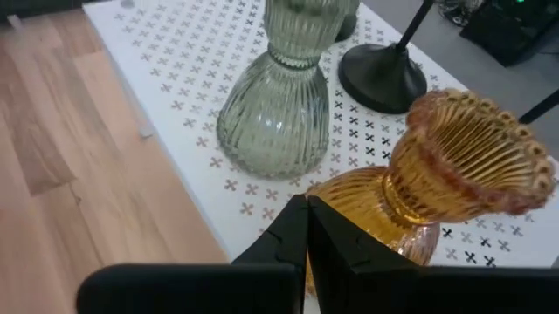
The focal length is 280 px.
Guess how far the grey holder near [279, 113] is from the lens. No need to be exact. Around 14 cm.
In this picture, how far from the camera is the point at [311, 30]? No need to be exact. Around 11 cm.
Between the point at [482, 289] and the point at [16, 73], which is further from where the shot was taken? The point at [16, 73].
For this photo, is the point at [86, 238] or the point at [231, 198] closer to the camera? The point at [231, 198].
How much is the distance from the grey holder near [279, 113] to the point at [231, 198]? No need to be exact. Around 5 cm.
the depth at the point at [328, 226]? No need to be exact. Around 8 cm.
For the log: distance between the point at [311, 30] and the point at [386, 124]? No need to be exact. Around 11 cm.
